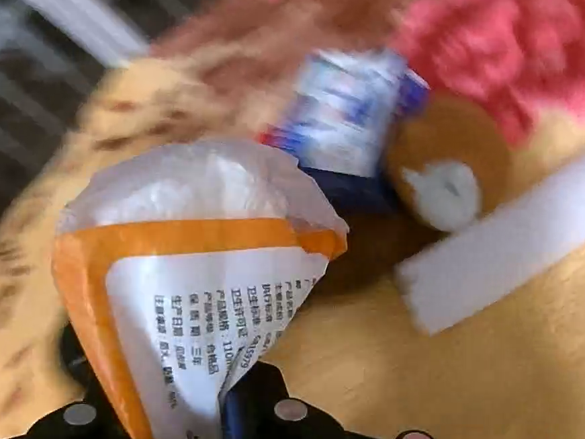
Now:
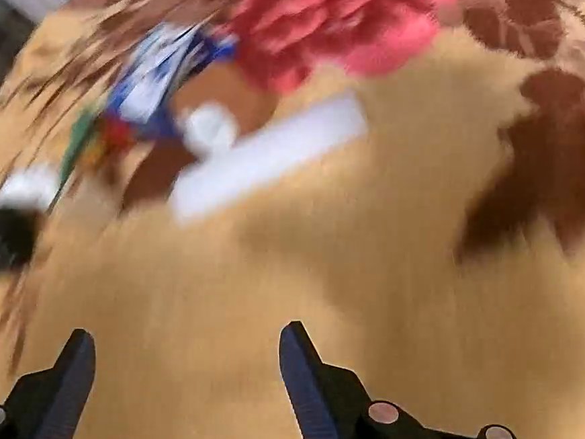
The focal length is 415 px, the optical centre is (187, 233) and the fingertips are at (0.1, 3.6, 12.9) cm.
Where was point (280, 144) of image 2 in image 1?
[546, 213]
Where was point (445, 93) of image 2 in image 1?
out of view
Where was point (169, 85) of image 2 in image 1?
[376, 136]
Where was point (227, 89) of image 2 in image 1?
[464, 137]
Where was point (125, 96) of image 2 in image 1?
[304, 150]
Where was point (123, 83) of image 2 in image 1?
[291, 133]
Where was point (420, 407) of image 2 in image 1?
out of view
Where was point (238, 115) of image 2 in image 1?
[478, 174]
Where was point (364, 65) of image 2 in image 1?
out of view
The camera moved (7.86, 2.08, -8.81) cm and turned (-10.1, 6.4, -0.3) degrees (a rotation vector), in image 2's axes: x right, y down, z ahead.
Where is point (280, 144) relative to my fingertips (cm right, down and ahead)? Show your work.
In image 1: (546, 213)
Lens distortion: too large to triangulate
Estimated depth: about 21.5 cm
Right of the camera: about 5.0 cm
Down from the camera: about -4.8 cm
From the fingertips = (right, down, depth) - fingertips = (5.0, -4.8, 21.5) - (0.1, 3.6, 12.9) = (4.9, -8.4, 8.6) cm
Between the fingers? no
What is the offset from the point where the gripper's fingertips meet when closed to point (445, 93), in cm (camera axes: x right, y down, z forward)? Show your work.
In image 1: out of view, so can't triangulate
Estimated depth: about 17.7 cm
Right of the camera: about 13.5 cm
Down from the camera: about -7.3 cm
From the fingertips = (right, down, depth) - fingertips = (13.5, -7.3, 17.7) - (0.1, 3.6, 12.9) = (13.4, -10.9, 4.8) cm
Between the fingers? no
